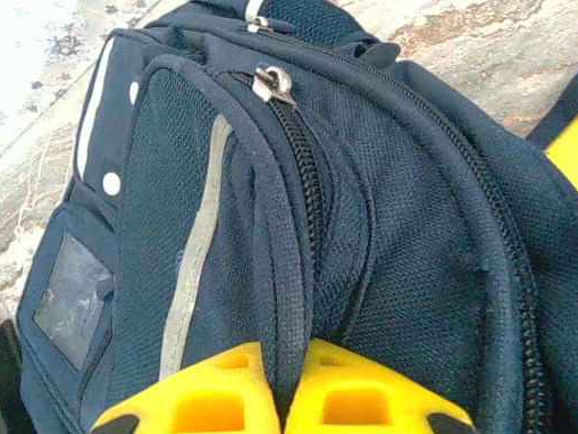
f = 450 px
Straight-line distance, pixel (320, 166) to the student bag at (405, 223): 2 cm.
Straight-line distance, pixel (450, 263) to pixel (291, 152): 4 cm.
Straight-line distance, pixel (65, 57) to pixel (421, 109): 46 cm.
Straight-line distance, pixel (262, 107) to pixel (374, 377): 6 cm.
